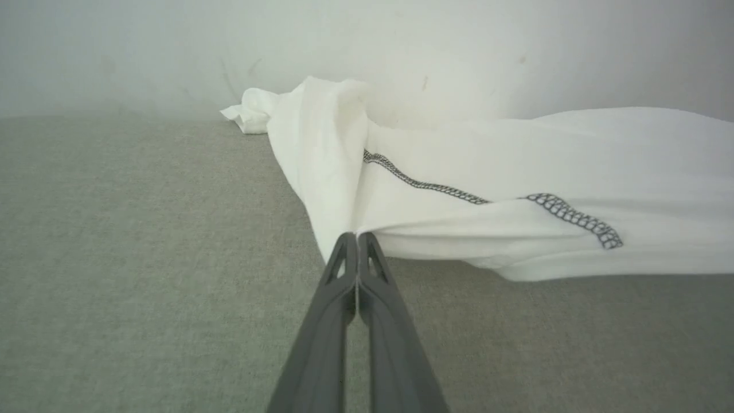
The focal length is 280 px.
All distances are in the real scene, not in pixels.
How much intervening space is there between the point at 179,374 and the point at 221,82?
372 millimetres

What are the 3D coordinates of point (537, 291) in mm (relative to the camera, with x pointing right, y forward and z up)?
(108, 172, -57)

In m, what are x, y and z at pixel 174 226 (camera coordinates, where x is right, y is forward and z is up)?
(-0.121, 0.178, -0.018)

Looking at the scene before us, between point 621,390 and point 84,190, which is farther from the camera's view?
point 84,190

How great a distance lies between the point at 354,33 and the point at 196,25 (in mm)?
190

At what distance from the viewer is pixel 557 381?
0.14 metres

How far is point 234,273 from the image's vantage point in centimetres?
16.1

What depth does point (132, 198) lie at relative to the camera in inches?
7.54

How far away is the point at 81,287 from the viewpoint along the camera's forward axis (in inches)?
5.89

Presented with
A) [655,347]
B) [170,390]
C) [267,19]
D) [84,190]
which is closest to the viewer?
[170,390]

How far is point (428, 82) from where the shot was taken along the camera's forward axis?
0.39m

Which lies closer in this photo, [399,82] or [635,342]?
[635,342]

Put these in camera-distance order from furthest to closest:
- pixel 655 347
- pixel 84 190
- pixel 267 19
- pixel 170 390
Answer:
pixel 267 19, pixel 84 190, pixel 655 347, pixel 170 390

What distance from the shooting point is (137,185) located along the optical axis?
0.20 m

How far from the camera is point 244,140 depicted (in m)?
0.24

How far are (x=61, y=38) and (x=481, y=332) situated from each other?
1.837ft

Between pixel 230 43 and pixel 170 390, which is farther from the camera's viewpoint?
pixel 230 43

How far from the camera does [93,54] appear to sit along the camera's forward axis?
0.35 m

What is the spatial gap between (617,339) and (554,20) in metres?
0.35

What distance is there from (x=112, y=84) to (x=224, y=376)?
0.46 metres

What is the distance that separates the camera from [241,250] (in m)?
0.17

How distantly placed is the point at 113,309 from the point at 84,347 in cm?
2.0

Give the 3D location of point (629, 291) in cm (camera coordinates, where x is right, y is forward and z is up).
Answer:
(17.5, 17.7, -6.1)
